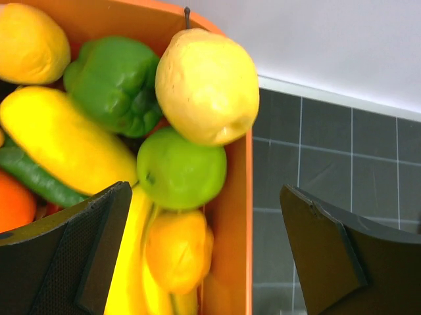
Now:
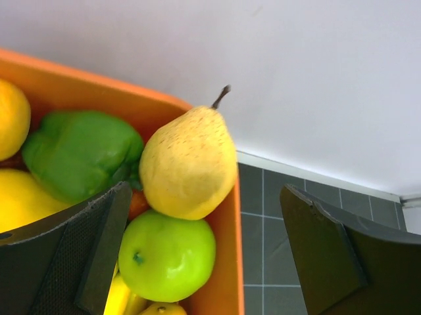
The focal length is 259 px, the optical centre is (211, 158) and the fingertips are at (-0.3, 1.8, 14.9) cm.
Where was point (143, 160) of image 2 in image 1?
[157, 81]
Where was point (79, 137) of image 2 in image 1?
[102, 60]
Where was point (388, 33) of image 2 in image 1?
out of view
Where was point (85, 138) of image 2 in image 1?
[106, 61]
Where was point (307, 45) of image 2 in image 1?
out of view
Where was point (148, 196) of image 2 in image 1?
[165, 116]
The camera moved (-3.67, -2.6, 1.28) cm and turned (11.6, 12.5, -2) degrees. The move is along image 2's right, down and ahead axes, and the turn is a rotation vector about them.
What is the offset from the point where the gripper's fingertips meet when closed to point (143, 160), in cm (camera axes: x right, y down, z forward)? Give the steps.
Same point in image 1: (157, 81)
Lens distortion: small
Corrected for the turn = (157, 81) rotated by (-11.6, -12.5, 2) degrees = (100, 129)
Shift in x = 100 - 143 = -43 px
Pixels from centre = 100 - 211 = -111 px
Depth = (focal length · move right - pixels from centre · move ahead) / shift = (259 · (-3.67) - (-111) · 1.28) / (-43) = (-950.53 - (-142.08)) / (-43) = -808.45 / (-43) = 18.8 cm
Right of the camera = (x - centre x) · depth / focal length = (143 - 211) · 18.8 / 259 = -4.9 cm
Down from the camera = (y - centre y) · depth / focal length = (160 - 158) · 18.8 / 259 = 0.1 cm
Offset = (right, down, depth) - fingertips = (-4.9, 0.1, 18.8) - (-0.3, 1.8, 14.9) = (-4.6, -1.7, 3.9) cm
Between the fingers? no
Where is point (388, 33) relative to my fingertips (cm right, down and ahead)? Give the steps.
Same point in image 1: out of view, so can't triangulate
Depth by eye ≈ 21.5 cm
Right of the camera ≈ 14.9 cm
Down from the camera ≈ -10.6 cm
Offset = (right, down, depth) - fingertips = (14.9, -10.6, 21.5) - (-0.3, 1.8, 14.9) = (15.2, -12.4, 6.6) cm
Between the fingers? no
